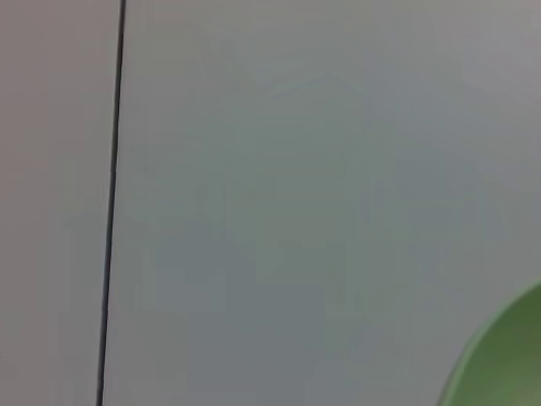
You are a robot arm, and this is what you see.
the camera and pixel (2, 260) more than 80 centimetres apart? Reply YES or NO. NO.
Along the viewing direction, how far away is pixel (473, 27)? About 52.7 centimetres.
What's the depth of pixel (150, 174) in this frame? About 48.5 centimetres.
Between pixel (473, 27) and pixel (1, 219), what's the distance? About 38.4 centimetres.
